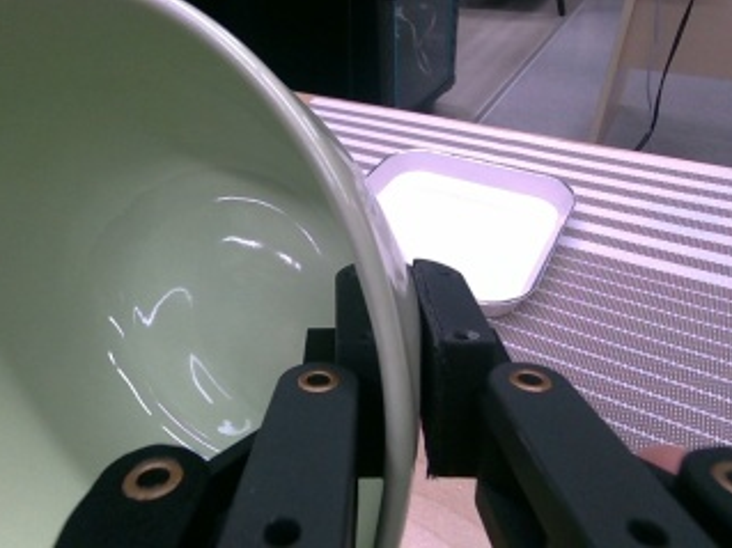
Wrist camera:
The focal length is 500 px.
**Taking depth into account, what's the distance between the point at 600,108 and the point at 400,179? No need to be exact.**
approximately 5ft

**Please report how much more distance separates the camera from the point at 609,97 than from the point at 182,342. No need to be exact.**
approximately 4ft

**I'd like the distance from the camera to the point at 581,88. No need to be exact.**
approximately 7ft

**How far is the point at 600,108 from where the picture was taken? No need to be exact.**
approximately 5ft

**How far does the point at 503,106 lie from the point of view of this shot? No need to be exact.**
approximately 6ft

**Which sits closer to the camera, the point at 400,179 or the point at 28,397, in this frame?**
the point at 28,397

